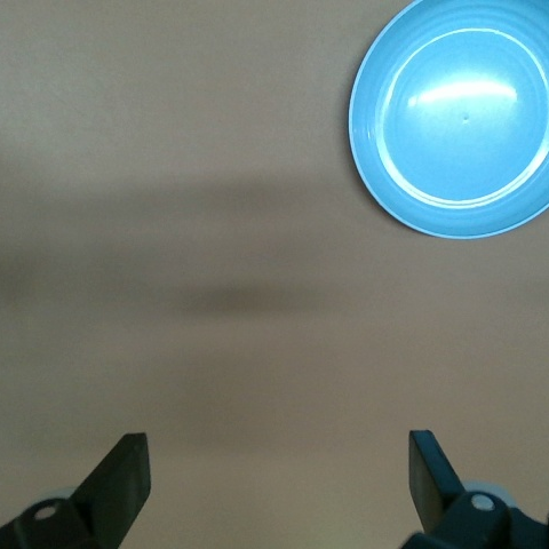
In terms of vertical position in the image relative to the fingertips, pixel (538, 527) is further down.
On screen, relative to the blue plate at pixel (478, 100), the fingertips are lower.
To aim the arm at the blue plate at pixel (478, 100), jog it 15.3 centimeters right and 18.1 centimeters up.
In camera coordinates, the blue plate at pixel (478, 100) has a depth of 36.4 centimeters.
